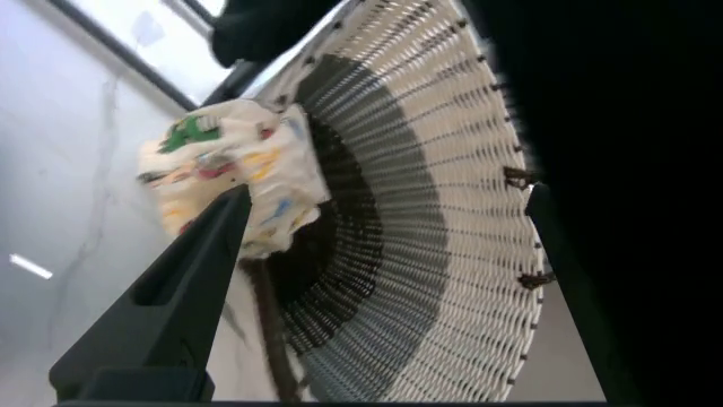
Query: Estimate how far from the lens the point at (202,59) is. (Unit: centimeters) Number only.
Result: 73.1
